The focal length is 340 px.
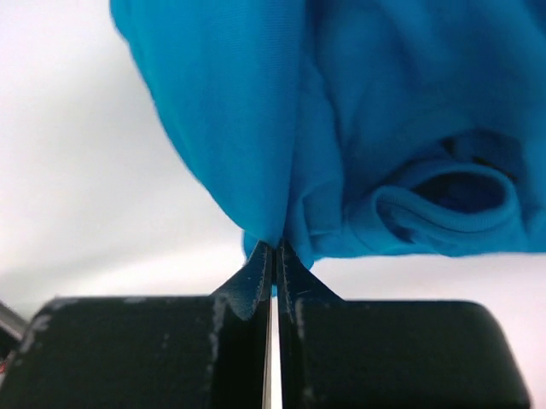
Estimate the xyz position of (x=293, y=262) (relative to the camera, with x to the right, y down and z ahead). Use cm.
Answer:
(0.5, 1.9, 11.2)

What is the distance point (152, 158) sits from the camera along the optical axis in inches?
8.05

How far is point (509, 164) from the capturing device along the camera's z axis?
0.568ft

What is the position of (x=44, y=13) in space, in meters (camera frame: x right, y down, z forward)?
(-0.114, -0.095, 0.162)

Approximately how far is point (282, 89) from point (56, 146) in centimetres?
16.6

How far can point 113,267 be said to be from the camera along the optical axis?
0.27 metres

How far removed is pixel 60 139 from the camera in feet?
0.67

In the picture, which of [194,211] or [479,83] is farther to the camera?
[194,211]

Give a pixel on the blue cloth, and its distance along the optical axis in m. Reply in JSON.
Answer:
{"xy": [341, 128], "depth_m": 0.177}

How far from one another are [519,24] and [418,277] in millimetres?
156

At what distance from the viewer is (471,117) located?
16.9 cm

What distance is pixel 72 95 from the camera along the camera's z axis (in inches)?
7.35

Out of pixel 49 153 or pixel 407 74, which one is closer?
pixel 407 74

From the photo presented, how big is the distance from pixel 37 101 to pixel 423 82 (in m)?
0.21

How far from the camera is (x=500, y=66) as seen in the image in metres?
0.15

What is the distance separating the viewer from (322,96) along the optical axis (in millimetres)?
165

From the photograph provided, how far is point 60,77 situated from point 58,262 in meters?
0.17

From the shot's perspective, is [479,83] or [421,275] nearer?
[479,83]
